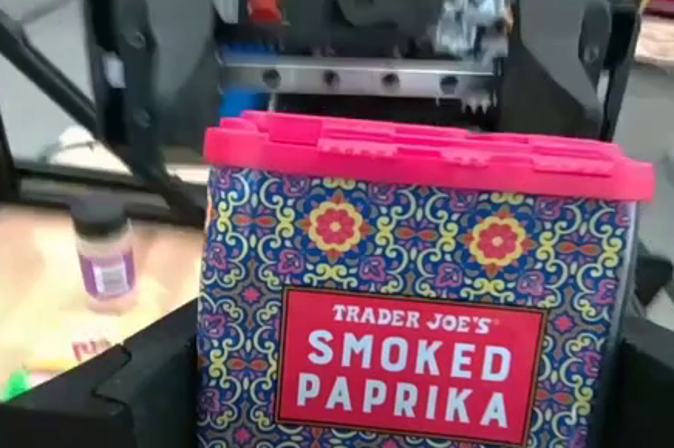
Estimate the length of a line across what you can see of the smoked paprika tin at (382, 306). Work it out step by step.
True span ≈ 5.8 cm
Opposite edges: (200, 298), (618, 317)
Apparent span = √((618 - 200)² + (317 - 298)²) = 418 px
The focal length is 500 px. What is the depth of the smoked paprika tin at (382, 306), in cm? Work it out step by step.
Depth = focal length × true span / apparent span = 500 × 5.8 / 418 = 6.9 cm
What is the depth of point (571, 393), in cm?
7.0
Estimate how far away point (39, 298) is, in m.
0.47
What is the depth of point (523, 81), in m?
0.14
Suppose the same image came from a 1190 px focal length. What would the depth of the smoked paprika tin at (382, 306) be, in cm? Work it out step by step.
Depth = focal length × true span / apparent span = 1190 × 5.8 / 418 = 16.5 cm
